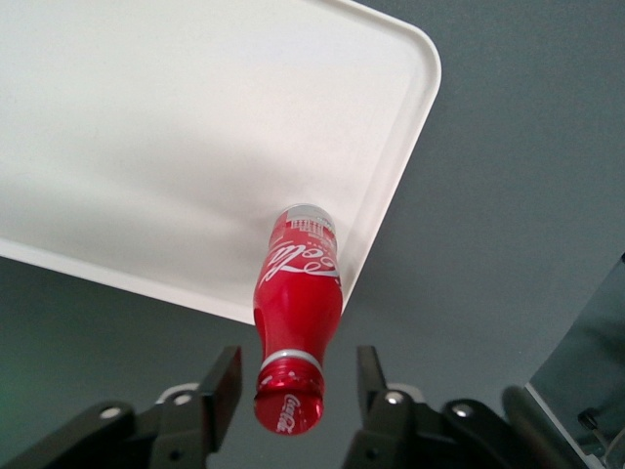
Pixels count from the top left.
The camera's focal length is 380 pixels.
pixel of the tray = [146, 147]
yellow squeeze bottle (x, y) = Not in frame
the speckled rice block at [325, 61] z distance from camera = Not found
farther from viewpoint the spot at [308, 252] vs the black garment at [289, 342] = No black garment in view
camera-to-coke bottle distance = 17.3cm
